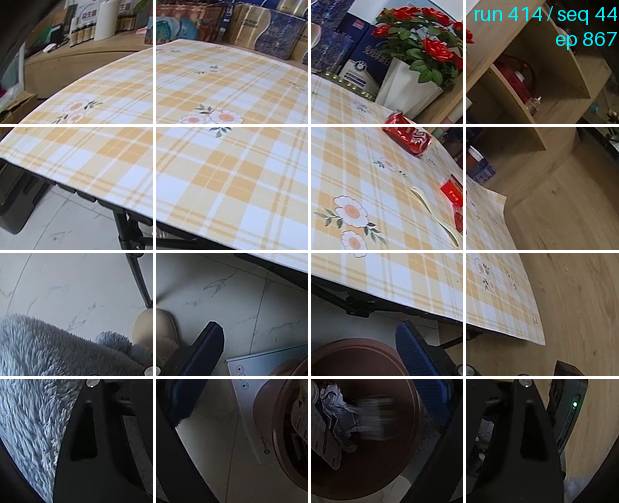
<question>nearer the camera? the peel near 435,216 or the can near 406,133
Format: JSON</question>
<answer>{"result": "peel"}</answer>
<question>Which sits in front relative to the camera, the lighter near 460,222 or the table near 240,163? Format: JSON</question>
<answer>{"result": "table"}</answer>
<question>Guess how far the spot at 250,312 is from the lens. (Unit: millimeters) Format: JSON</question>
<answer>{"result_mm": 642}</answer>
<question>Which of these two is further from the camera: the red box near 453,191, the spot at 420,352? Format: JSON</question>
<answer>{"result": "red box near 453,191"}</answer>
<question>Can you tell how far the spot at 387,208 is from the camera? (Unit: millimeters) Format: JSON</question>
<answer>{"result_mm": 261}</answer>
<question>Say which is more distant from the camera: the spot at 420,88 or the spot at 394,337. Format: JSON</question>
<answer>{"result": "spot at 394,337"}</answer>
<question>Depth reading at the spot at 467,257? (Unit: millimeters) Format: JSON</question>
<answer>{"result_mm": 311}</answer>
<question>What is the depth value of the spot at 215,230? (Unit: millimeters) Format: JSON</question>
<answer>{"result_mm": 152}</answer>
